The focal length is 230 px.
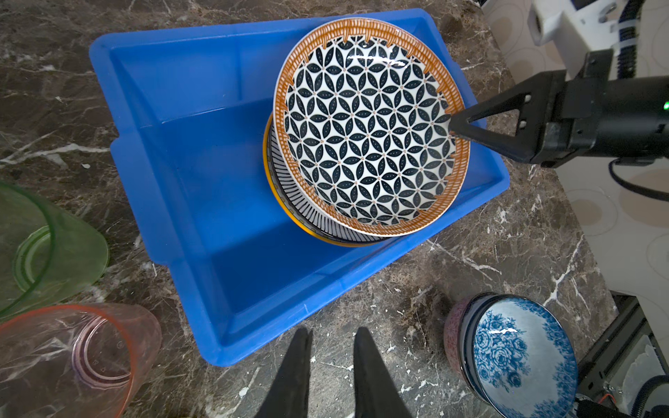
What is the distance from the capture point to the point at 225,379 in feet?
0.770

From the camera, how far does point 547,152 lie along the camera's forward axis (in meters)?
0.192

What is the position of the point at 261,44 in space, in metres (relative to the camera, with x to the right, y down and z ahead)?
(-0.068, -0.151, 0.229)

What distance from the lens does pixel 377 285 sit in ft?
1.015

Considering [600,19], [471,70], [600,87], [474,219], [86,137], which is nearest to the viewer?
[600,87]

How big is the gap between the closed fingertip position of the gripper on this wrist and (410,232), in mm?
144

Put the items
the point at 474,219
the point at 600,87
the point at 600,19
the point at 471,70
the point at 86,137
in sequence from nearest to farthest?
1. the point at 600,87
2. the point at 600,19
3. the point at 86,137
4. the point at 474,219
5. the point at 471,70

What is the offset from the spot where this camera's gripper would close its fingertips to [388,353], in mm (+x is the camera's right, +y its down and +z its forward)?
(73, 119, 201)

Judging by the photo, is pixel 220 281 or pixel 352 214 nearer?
pixel 352 214

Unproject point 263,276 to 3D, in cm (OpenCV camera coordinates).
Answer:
(-7.5, 7.0, 26.0)

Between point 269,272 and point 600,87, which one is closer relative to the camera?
point 600,87

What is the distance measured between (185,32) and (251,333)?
0.231 meters

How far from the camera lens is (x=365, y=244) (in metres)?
0.262

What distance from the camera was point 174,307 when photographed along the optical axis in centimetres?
23.3

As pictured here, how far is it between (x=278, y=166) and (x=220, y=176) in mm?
76

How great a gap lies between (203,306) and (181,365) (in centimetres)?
12.0

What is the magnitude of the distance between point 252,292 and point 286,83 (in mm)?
198

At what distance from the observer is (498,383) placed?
276 mm

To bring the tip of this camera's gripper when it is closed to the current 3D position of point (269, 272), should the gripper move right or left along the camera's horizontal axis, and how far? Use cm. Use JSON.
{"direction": "left", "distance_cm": 6.9}

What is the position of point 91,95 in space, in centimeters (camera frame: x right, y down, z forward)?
(-25.4, -11.2, 24.8)

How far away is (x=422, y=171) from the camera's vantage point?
0.259 metres

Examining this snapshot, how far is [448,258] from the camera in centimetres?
35.7

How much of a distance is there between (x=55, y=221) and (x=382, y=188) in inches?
9.95

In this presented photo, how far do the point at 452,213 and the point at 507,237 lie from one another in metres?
0.244

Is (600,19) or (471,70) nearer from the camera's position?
(600,19)

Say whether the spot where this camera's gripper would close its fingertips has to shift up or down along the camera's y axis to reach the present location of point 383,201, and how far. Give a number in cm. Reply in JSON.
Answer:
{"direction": "up", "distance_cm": 5.8}

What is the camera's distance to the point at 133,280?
227mm
